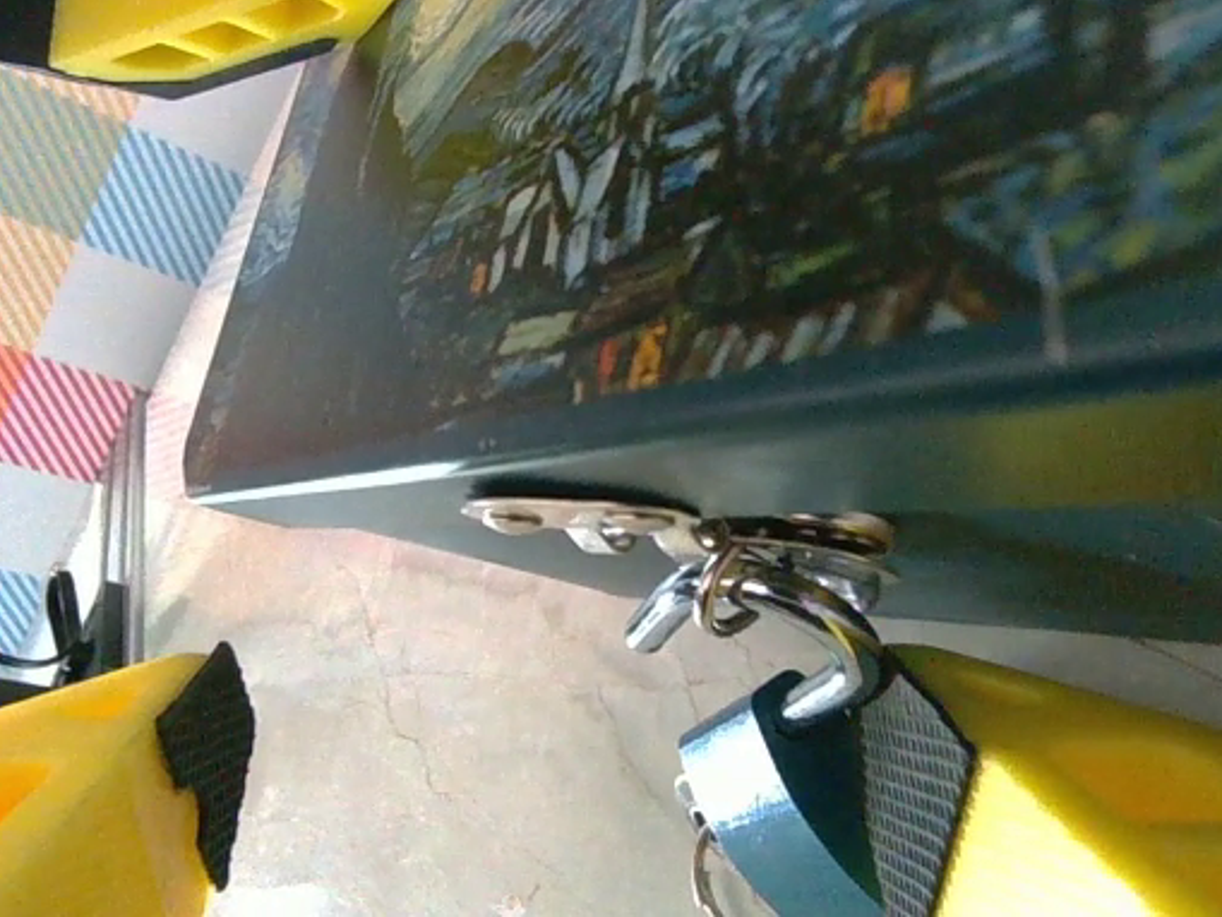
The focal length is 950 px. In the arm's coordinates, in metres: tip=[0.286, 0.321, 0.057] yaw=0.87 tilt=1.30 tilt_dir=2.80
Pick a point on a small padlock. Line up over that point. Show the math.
Small padlock: at (781, 812)
Going straight down, the gripper lands at: (692, 734)
Offset right in the image: about 0.010 m
Offset up in the image: about -0.010 m
Image right, in the arm's axes = (cos(yaw), sin(yaw)) = (cos(0.87), sin(0.87)) = (0.645, 0.764)
Image up, in the arm's axes = (-sin(yaw), cos(yaw)) = (-0.764, 0.645)
Move = offset right * image right + offset up * image up = 0.010 * (0.645, 0.764) + (-0.010) * (-0.764, 0.645) = (0.014, 0.001) m
New position = tip + move = (0.286, 0.321) + (0.014, 0.001) = (0.300, 0.322) m
Length of the move = sqrt(0.014^2 + 0.001^2) = 0.014 m
Lined up to begin with (within 0.02 m)? 0.014 < 0.02, so yes
